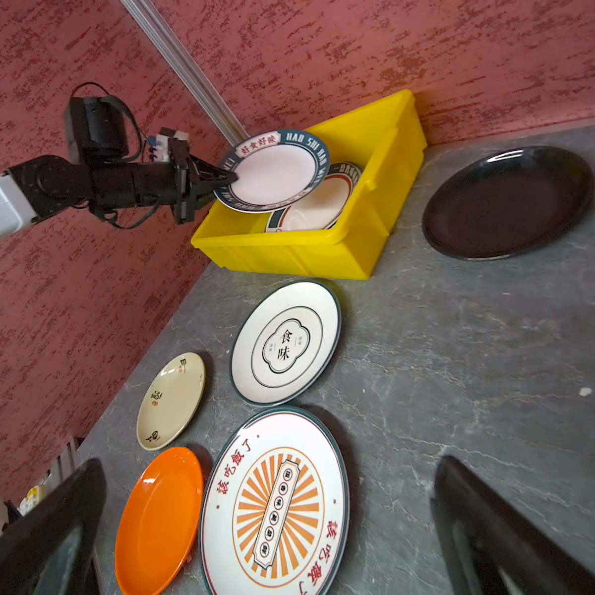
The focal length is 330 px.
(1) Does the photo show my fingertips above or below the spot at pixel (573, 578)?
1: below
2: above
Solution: 2: above
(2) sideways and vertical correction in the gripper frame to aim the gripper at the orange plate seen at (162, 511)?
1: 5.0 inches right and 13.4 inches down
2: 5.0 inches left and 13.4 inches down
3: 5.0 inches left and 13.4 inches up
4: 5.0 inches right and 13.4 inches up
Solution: 2: 5.0 inches left and 13.4 inches down
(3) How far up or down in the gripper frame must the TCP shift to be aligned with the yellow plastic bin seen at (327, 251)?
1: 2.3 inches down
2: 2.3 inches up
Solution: 1: 2.3 inches down
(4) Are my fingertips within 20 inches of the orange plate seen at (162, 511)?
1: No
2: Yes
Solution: 2: Yes
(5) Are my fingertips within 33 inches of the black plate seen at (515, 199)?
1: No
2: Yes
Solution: 2: Yes
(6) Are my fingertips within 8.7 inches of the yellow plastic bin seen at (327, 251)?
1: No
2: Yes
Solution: 1: No
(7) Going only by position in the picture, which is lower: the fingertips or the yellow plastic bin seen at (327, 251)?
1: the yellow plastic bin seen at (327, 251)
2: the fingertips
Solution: 2: the fingertips
